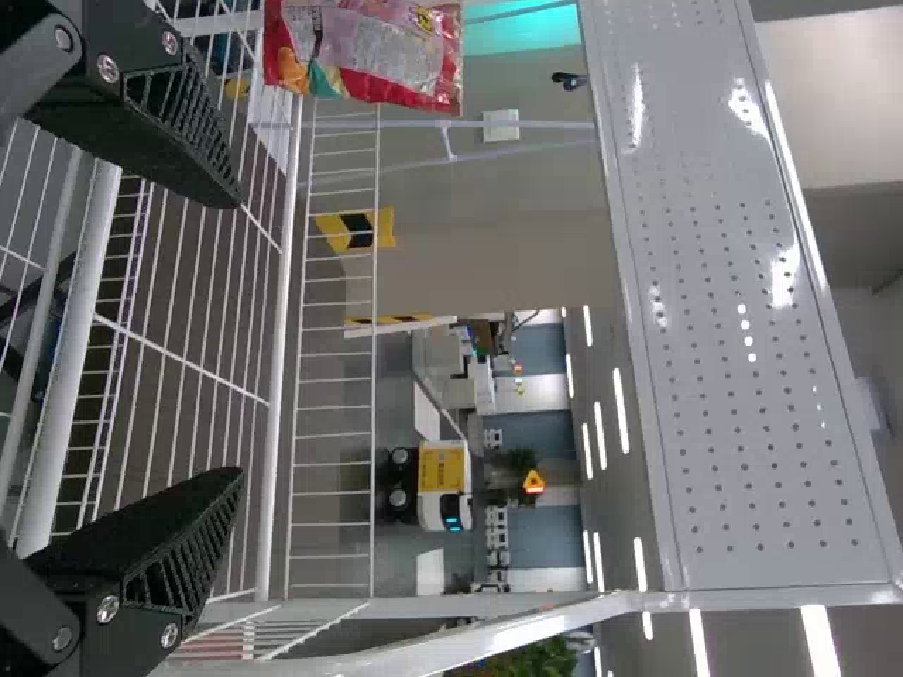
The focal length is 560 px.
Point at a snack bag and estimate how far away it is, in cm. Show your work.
Location: (368, 50)
Endpoints: (264, 57), (460, 57)
Apparent size = 460 - 264 = 196 px
Physical size ≈ 21.3 cm
Depth = focal length * physical size / apparent size = 560 * 21.3 / 196 = 60.9 cm
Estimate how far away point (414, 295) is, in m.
2.258
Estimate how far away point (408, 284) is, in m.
2.169
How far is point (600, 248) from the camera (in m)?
1.942
